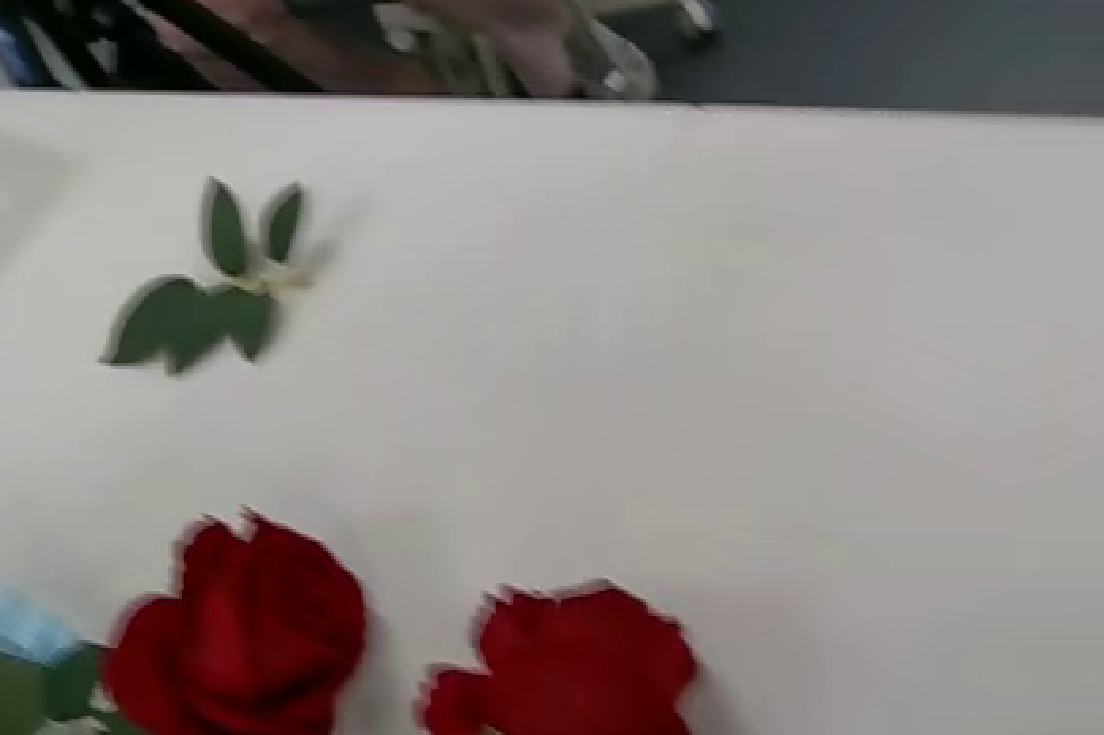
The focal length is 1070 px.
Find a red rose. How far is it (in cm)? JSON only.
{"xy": [256, 652], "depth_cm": 36.1}
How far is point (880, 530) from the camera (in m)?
0.344
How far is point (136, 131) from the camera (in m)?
0.774
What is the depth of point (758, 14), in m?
1.744
